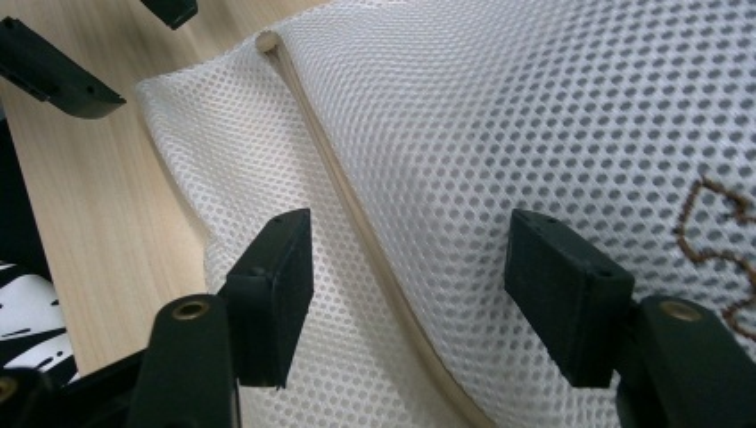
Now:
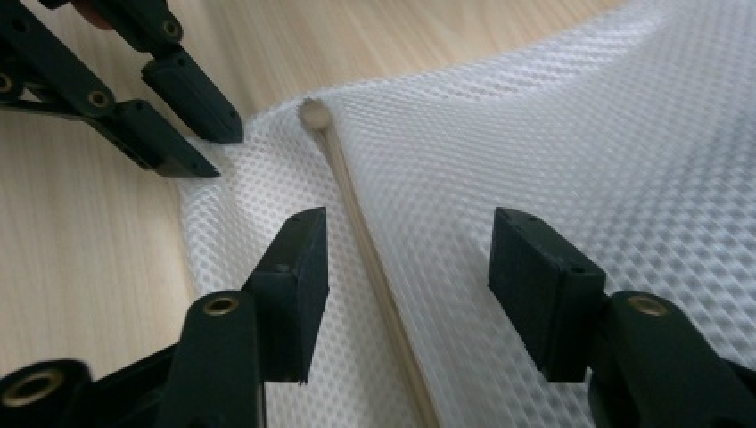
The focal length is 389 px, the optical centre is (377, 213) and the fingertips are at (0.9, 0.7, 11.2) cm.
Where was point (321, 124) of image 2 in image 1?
[270, 45]
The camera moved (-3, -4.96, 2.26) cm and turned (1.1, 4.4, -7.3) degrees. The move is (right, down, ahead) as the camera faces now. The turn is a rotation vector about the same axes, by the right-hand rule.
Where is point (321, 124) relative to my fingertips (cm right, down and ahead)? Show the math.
In image 1: (270, 45)
Lens distortion: small
With the camera's turn undone = (270, 45) rotated by (-1.1, -4.4, 7.3) degrees = (261, 36)
Shift in y = 36 - 124 = -88 px
Pixels from centre = 36 - 213 = -177 px
Depth = (focal length * move down - pixels from centre * move ahead) / shift = (389 * (-4.96) - (-177) * 2.26) / (-88) = (-1929.44 - (-400.02)) / (-88) = -1529.42 / (-88) = 17.4 cm
Right of the camera = (x - centre x) * depth / focal length = (321 - 377) * 17.4 / 389 = -2.5 cm
Down from the camera = (y - centre y) * depth / focal length = (124 - 213) * 17.4 / 389 = -4.0 cm
From the fingertips = (right, down, depth) - fingertips = (-2.5, -4.0, 17.4) - (0.9, 0.7, 11.2) = (-3.4, -4.7, 6.2) cm
Is that point where the fingertips would close? no
